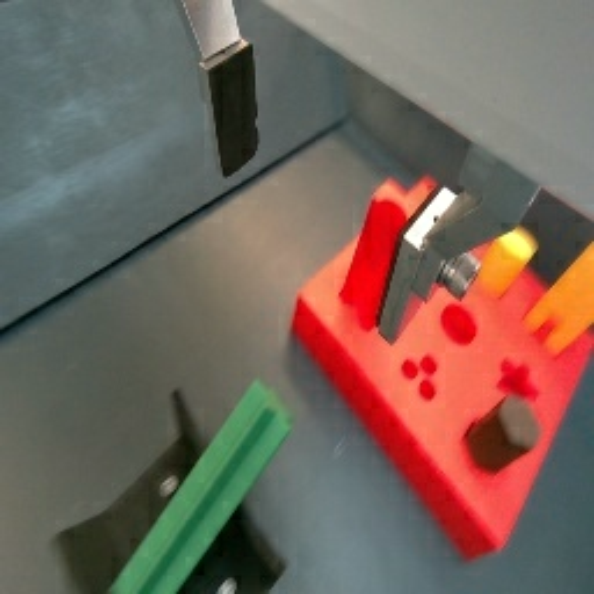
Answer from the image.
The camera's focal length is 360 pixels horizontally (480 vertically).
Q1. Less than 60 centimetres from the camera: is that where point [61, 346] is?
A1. Yep

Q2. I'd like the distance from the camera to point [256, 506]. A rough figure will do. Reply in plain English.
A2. I'd say 31 centimetres.

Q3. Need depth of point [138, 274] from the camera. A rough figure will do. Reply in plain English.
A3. I'd estimate 39 centimetres.

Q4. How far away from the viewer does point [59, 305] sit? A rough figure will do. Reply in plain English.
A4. Its depth is about 36 centimetres.

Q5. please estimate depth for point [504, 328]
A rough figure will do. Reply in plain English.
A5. 37 centimetres from the camera.

